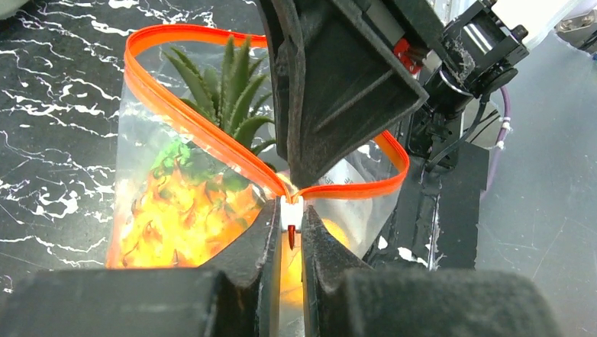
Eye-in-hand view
In the real scene, point x=459, y=187 and point x=387, y=49 are separated by 13.5 inches, point to point.
Between point x=387, y=49 and point x=459, y=187, the one that comes first in depth is point x=387, y=49.
Point x=453, y=80 sits 15.8 inches from the camera.
The picture puts point x=357, y=73 at a depth of 5.6 inches.
Point x=363, y=34 is farther from the camera than point x=257, y=242 by 1.2 inches.
The distance from the camera to point x=328, y=121 is 6.0 inches.
Measured point to point, point x=328, y=121 and point x=357, y=73 are 1.0 inches apart.
